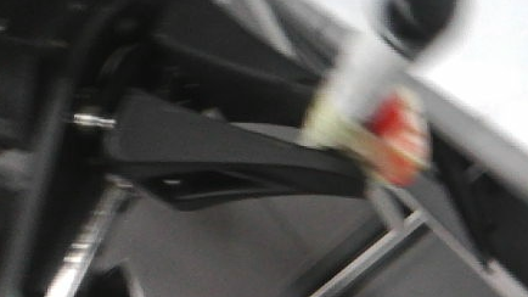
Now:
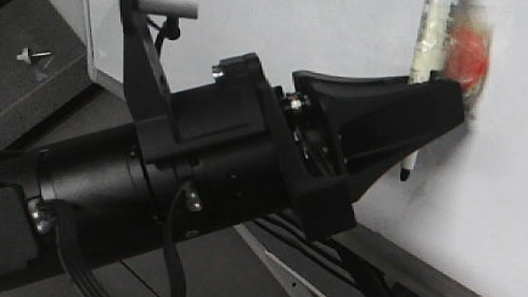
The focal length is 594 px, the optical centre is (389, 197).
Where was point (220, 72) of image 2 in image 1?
moved
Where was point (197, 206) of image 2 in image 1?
moved
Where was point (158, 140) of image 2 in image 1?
moved
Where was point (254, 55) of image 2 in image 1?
moved
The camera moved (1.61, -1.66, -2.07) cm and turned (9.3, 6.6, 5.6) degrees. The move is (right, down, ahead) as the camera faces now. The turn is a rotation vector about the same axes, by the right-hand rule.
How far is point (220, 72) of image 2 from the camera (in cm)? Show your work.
Match in image 1: it moved, so can't triangulate
Depth by eye ≈ 25.2 cm
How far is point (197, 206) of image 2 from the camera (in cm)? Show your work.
Match in image 1: it moved, so can't triangulate
Depth by eye ≈ 25.0 cm
